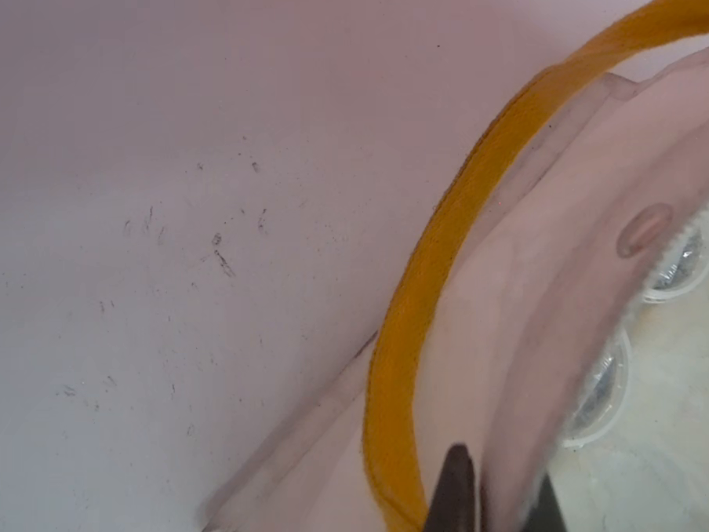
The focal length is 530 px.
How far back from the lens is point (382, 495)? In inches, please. 5.5 in.
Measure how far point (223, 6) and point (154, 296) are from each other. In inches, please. 6.7 in.
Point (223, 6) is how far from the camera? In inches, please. 13.5 in.
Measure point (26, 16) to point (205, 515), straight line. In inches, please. 11.1 in.
